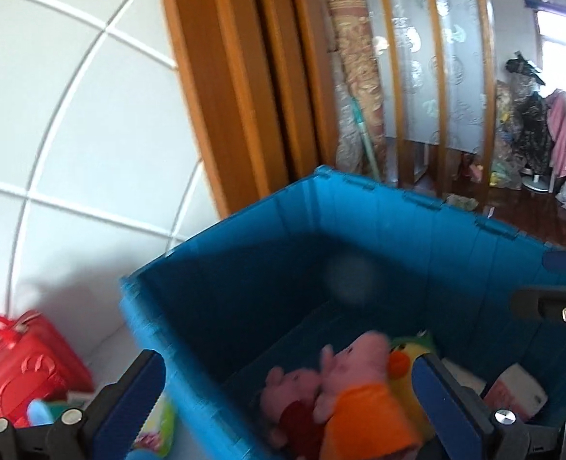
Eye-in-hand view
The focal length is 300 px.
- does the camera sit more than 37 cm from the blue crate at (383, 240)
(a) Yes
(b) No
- a
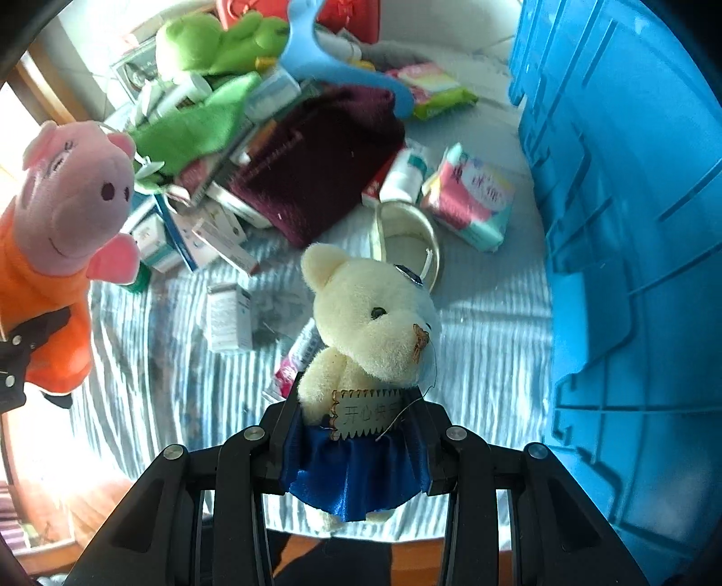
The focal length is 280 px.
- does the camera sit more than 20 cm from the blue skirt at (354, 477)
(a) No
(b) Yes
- a
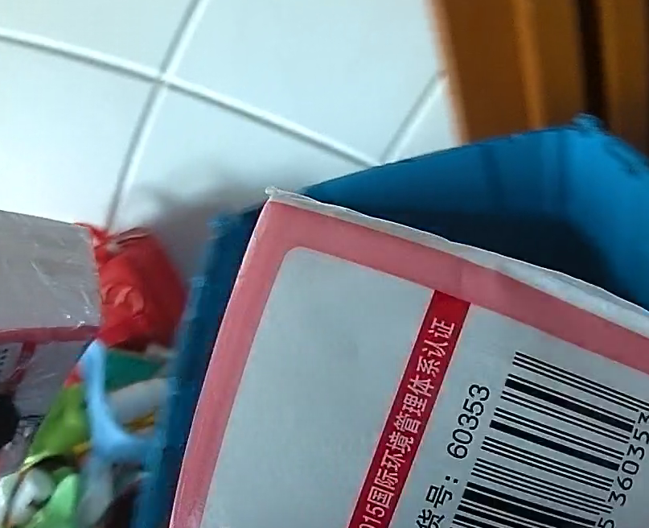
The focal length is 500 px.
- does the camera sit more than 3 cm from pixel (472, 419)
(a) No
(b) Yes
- b
